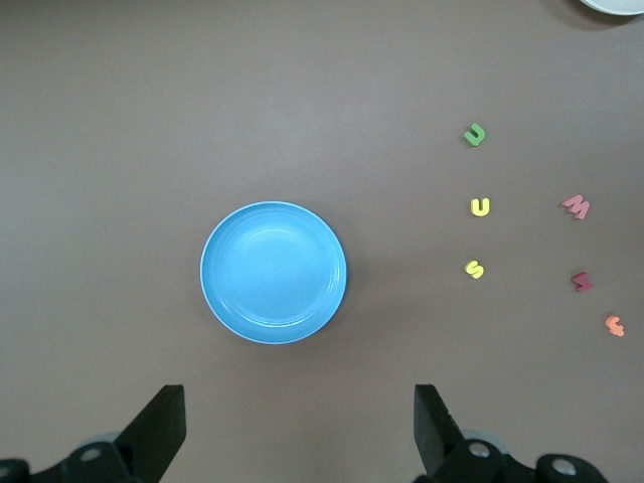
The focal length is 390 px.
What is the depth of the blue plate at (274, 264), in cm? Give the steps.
Actual size ≈ 19.5 cm
Opposite edges: (201, 272), (345, 272)
Size in pixels = 345 - 201 = 144 px
Depth = focal length × actual size / size in pixels = 390 × 19.5 / 144 = 52.8 cm
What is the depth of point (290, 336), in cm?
54.2
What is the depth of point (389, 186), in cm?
53.8
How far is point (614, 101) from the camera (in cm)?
52.7
